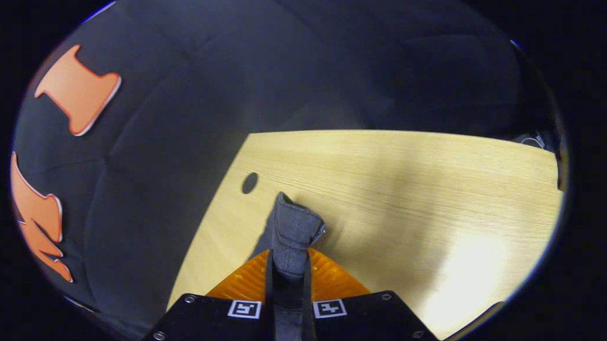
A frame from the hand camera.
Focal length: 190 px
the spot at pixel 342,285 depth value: 0.08 m.
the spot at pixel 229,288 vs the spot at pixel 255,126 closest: The spot at pixel 229,288.
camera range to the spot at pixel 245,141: 0.36 m.
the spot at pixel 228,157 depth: 0.34 m.
